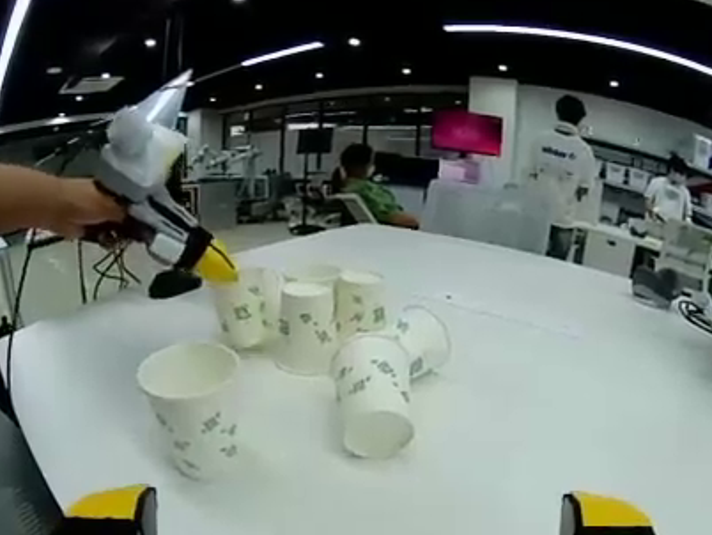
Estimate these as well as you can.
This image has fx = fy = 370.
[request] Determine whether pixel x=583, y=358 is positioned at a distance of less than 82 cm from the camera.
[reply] Yep
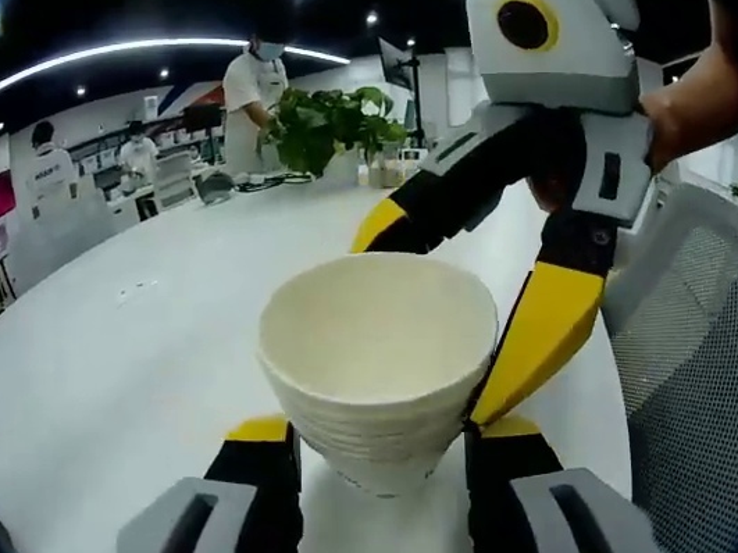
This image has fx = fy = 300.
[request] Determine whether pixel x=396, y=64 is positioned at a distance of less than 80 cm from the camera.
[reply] Nope
